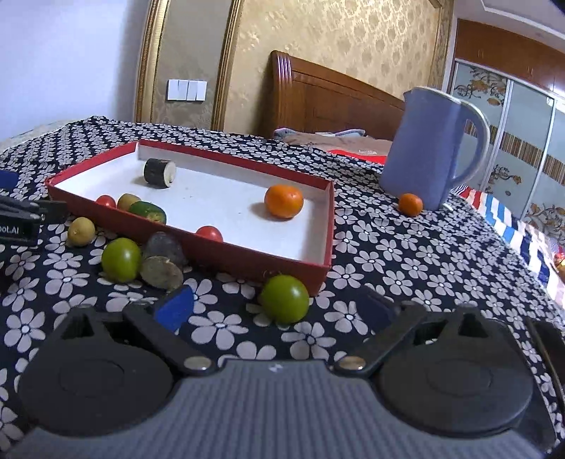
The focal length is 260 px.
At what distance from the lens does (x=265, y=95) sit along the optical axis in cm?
126.3

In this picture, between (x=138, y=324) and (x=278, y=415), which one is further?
(x=138, y=324)

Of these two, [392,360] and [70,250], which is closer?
[392,360]

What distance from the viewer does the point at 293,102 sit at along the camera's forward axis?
125.2cm

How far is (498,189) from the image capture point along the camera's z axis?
240.3 cm

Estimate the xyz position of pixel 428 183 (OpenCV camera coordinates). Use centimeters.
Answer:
(29.7, -7.8, 44.0)

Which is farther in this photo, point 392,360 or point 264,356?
point 264,356

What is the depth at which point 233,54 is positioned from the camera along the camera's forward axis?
100.1cm

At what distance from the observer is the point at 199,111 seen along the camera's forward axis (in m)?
1.070

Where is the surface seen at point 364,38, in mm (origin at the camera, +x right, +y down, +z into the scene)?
(628, -1294, 1426)

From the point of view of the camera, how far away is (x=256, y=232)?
0.274 m

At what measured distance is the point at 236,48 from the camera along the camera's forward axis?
103.7 cm

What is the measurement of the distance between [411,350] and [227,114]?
1.296 metres

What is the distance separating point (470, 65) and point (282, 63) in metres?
3.033

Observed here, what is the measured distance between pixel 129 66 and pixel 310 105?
94.1cm

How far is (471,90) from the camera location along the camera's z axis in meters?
2.371

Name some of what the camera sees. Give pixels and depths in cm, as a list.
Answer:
- green fruit [284, 298]: 16.7 cm

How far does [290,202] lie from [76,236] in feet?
0.741
